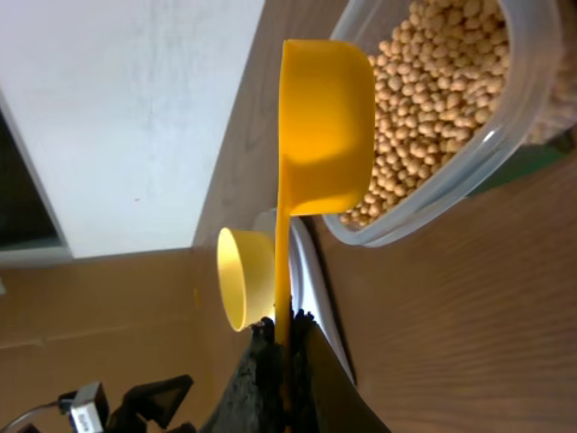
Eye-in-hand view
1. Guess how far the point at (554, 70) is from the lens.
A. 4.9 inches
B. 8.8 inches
A. 4.9 inches
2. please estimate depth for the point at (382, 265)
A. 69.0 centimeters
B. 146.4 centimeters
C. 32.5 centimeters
C. 32.5 centimeters
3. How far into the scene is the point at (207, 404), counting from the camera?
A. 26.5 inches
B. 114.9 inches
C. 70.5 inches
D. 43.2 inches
D. 43.2 inches
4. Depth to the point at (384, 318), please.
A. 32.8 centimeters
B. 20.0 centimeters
A. 32.8 centimeters
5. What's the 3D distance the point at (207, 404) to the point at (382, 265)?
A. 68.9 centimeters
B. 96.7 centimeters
B. 96.7 centimeters
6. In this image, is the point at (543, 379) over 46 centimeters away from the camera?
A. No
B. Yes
A. No
